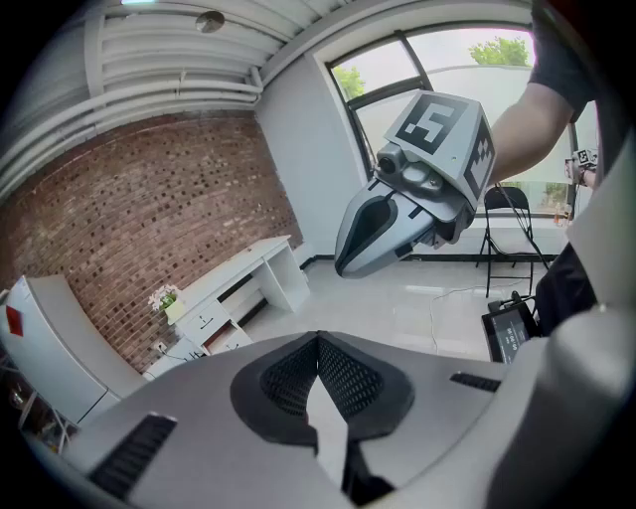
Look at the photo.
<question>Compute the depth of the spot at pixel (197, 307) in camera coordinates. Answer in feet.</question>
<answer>About 2.7 ft.</answer>
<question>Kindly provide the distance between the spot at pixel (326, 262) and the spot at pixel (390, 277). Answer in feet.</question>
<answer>About 3.5 ft.</answer>
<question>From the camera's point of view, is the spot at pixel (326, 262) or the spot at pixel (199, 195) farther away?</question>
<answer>The spot at pixel (326, 262).</answer>
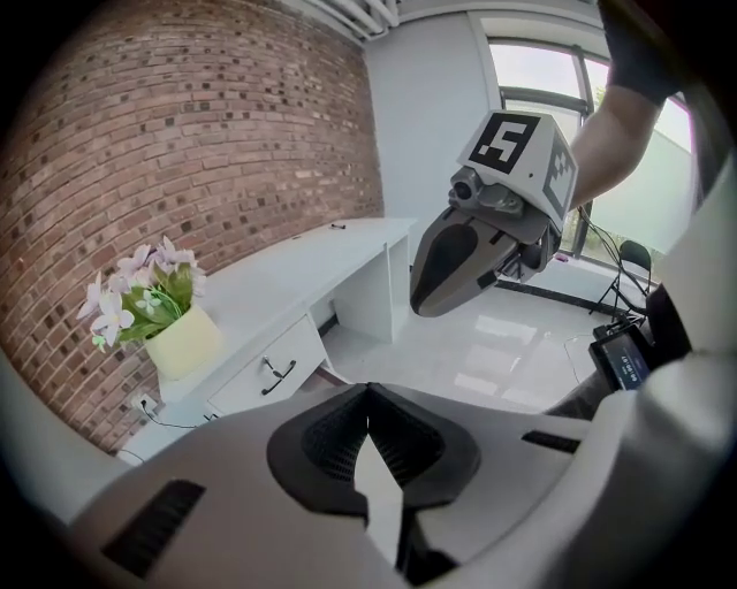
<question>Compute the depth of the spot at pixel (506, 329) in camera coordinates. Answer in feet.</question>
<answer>About 3.7 ft.</answer>
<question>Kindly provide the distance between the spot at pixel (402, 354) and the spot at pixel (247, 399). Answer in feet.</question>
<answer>About 3.1 ft.</answer>
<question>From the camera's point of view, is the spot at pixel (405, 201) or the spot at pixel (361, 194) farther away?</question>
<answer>The spot at pixel (405, 201).</answer>
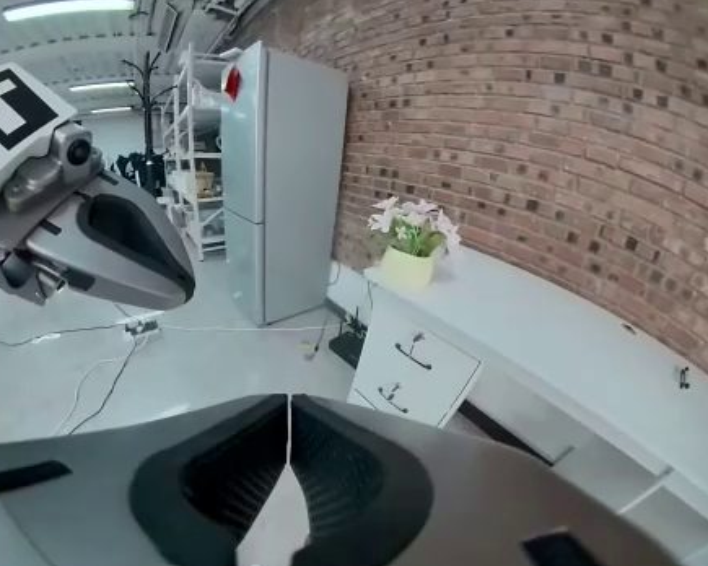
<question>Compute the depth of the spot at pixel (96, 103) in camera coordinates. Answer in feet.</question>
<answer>About 9.4 ft.</answer>
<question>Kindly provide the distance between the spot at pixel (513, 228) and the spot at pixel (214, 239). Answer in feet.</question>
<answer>About 8.0 ft.</answer>
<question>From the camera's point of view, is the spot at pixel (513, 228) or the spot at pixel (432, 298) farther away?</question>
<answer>The spot at pixel (513, 228).</answer>
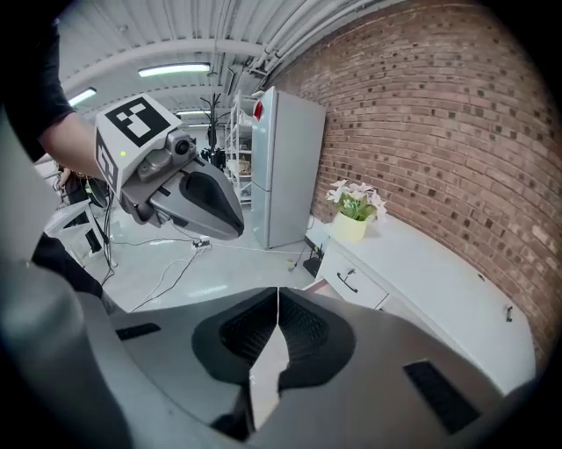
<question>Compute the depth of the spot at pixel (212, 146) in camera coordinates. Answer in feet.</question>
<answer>About 4.9 ft.</answer>
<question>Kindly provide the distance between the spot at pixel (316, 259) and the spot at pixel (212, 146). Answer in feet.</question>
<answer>About 6.2 ft.</answer>
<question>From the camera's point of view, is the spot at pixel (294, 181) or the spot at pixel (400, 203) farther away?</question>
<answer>The spot at pixel (294, 181).</answer>
